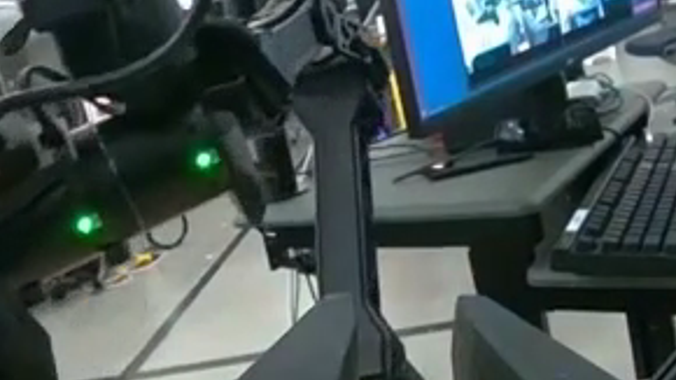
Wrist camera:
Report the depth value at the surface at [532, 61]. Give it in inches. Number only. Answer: 37.2
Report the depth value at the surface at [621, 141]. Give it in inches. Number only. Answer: 40.6
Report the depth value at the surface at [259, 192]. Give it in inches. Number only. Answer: 14.4
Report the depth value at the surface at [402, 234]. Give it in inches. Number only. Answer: 35.2
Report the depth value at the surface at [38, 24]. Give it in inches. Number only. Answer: 11.7
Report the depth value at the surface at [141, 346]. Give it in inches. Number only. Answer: 128.1
